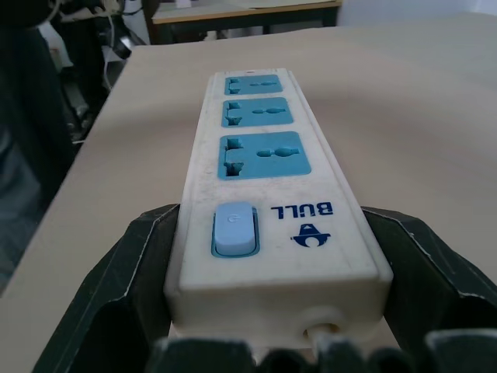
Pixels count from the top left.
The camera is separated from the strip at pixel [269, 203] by 94 millimeters.
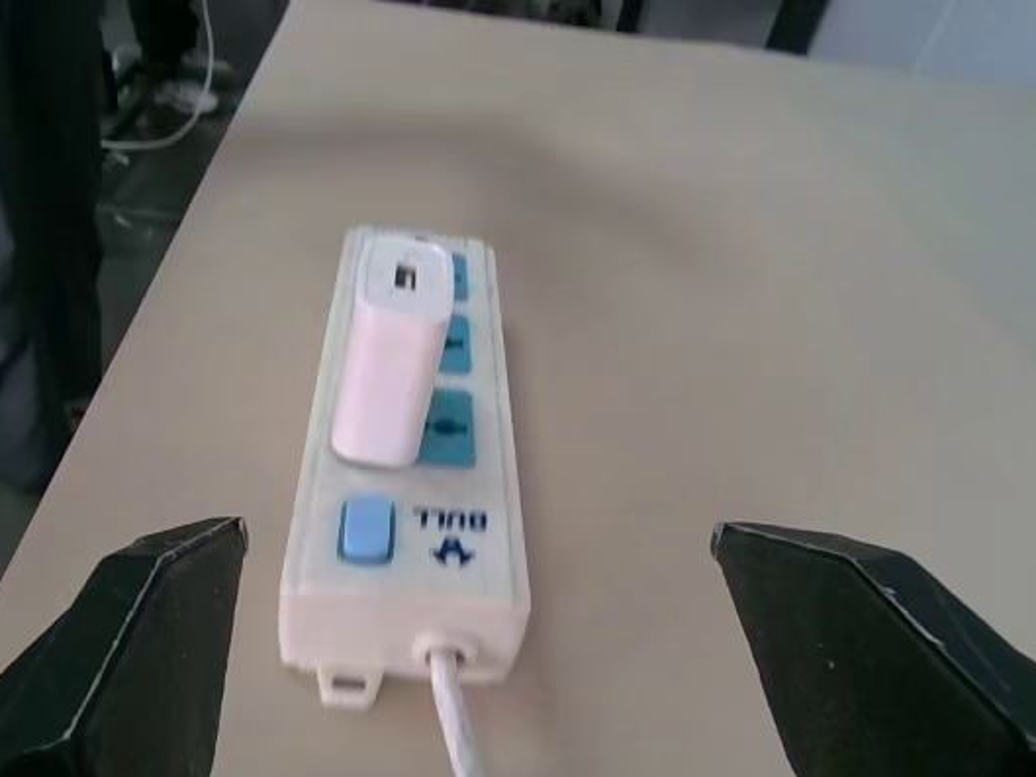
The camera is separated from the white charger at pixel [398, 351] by 178 millimeters.
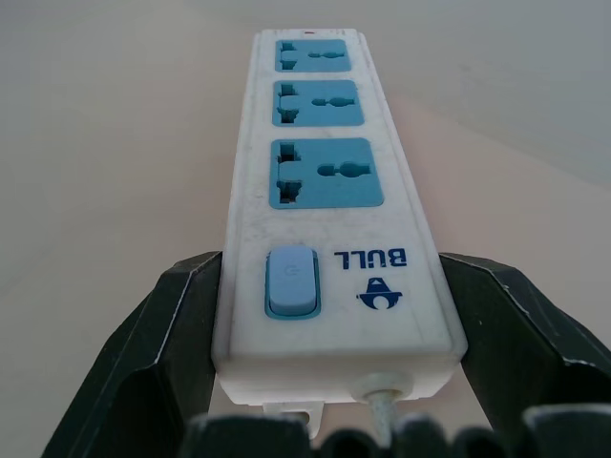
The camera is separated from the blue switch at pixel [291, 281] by 84 millimeters.
